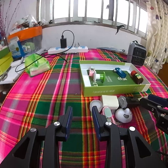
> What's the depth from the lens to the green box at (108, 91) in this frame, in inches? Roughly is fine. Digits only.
8
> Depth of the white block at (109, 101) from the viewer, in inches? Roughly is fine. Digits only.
7
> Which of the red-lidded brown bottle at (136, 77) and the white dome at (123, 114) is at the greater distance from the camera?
red-lidded brown bottle
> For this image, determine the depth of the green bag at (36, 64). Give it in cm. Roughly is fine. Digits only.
25
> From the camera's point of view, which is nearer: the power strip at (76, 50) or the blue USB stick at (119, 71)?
blue USB stick
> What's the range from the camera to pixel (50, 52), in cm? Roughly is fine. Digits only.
44
